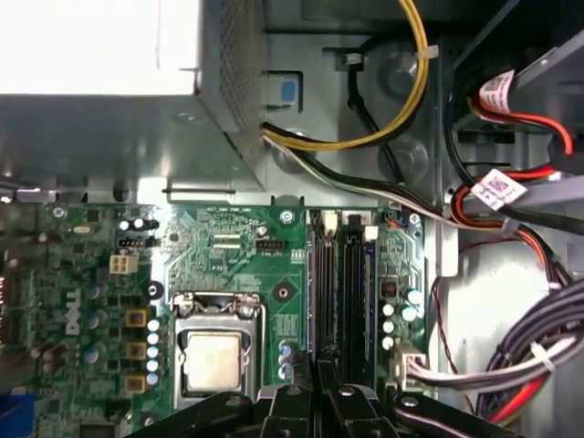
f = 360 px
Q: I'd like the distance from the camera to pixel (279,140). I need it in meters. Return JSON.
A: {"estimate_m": 0.194}
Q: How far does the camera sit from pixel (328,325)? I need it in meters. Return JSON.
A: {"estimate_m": 0.200}
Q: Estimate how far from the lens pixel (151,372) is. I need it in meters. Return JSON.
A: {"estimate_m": 0.202}
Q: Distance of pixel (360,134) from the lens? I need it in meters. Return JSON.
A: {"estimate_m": 0.220}
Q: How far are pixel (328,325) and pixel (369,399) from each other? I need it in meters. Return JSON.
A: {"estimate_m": 0.100}
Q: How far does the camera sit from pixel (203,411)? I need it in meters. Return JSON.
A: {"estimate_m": 0.093}
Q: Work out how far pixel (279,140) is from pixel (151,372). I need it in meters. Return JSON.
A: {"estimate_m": 0.148}
